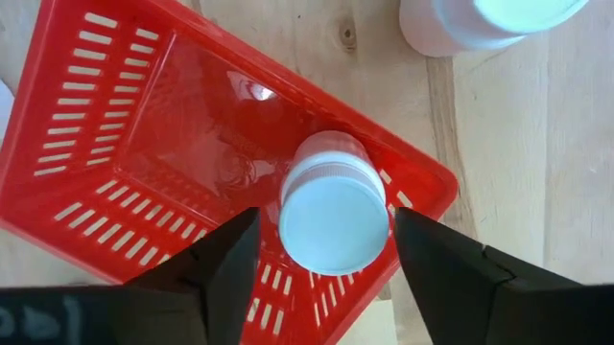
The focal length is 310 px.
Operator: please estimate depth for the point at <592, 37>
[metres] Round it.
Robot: ~0.14 m
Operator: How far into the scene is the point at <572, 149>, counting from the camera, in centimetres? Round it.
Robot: ~16 cm
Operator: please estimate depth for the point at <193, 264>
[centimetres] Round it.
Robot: ~7 cm
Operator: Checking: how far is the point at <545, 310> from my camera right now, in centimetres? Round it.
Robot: ~5 cm
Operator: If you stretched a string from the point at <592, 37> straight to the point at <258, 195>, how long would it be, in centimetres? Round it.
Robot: ~18 cm
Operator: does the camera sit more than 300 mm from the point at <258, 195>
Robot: No
